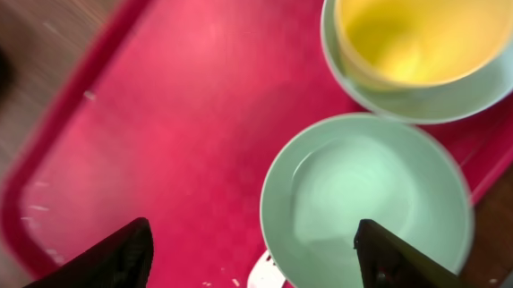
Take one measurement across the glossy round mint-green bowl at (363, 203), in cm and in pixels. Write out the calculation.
Physical size ≈ 12.1 cm
Opposite edges: (260, 213), (466, 186)
Size in pixels = √((466 − 260)² + (213 − 186)²) = 208 px
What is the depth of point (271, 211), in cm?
19.6
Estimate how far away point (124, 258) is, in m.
0.076
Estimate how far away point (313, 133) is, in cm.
19.5
